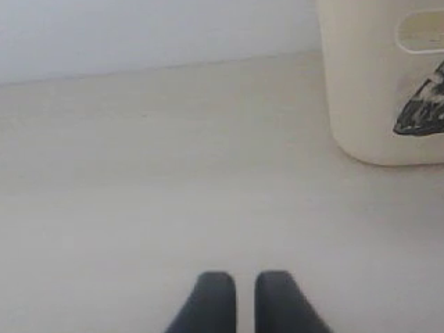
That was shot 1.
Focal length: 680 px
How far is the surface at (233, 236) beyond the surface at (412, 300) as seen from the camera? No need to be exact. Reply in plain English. Around 7 centimeters, I think.
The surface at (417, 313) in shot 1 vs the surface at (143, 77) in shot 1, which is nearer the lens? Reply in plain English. Should be the surface at (417, 313) in shot 1.
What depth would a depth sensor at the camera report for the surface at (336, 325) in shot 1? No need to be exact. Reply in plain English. About 36 centimeters.
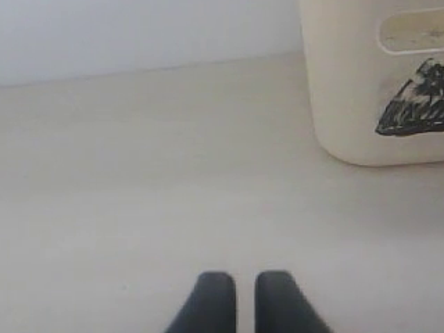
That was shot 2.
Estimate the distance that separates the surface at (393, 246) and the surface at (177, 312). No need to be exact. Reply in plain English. ~13 centimeters
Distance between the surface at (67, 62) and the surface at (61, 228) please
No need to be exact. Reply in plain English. Just about 26 centimeters.
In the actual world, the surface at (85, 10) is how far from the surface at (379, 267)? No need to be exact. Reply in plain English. 39 centimeters
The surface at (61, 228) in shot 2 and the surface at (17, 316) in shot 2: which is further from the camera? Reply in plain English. It's the surface at (61, 228) in shot 2.
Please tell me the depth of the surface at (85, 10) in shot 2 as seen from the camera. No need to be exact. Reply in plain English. Maybe 64 centimeters.
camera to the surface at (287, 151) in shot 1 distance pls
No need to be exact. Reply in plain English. Close to 51 centimeters.
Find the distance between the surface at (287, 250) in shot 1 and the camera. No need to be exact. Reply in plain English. The camera is 41 centimeters from the surface at (287, 250) in shot 1.
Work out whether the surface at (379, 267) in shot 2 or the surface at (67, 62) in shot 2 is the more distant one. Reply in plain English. I think the surface at (67, 62) in shot 2.
